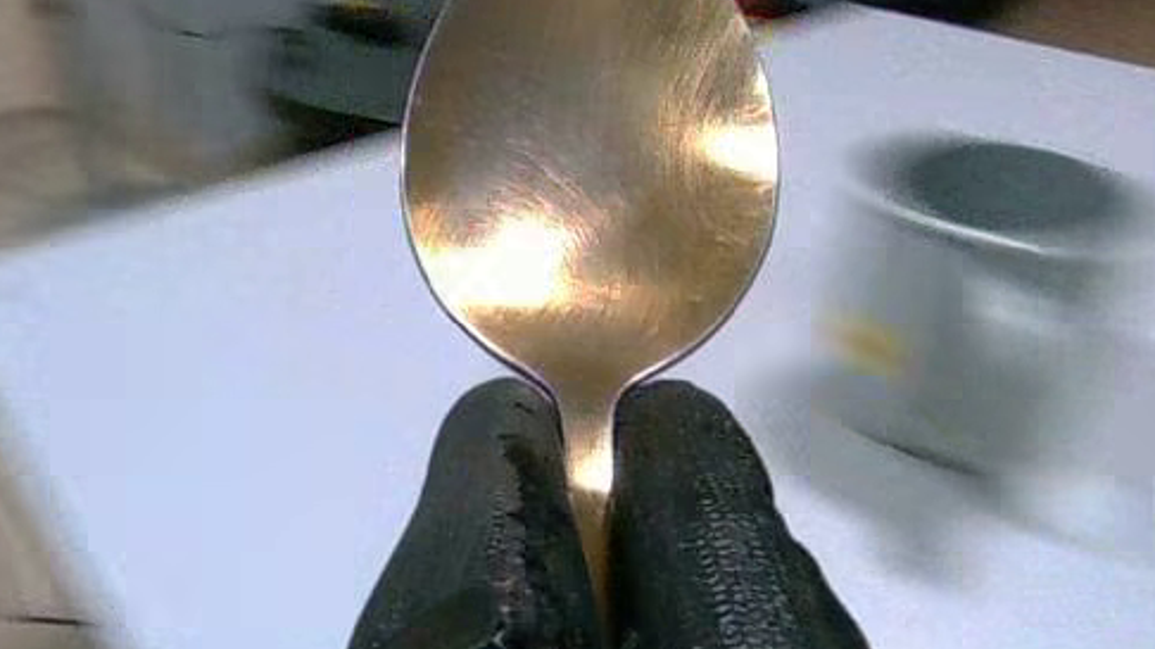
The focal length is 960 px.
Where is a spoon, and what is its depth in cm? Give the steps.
Pixel: (588, 188)
Edge pixels: (404, 166), (733, 303)
Span in pixels = √((733 − 404)² + (303 − 166)²) = 356 px
Real span ≈ 4.3 cm
Distance from the camera = focal length × real span / span in pixels = 960 × 4.3 / 356 = 11.6 cm
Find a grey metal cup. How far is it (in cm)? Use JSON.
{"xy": [989, 255], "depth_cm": 27.2}
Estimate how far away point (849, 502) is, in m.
0.321
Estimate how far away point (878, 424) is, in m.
0.333
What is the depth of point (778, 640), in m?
0.060
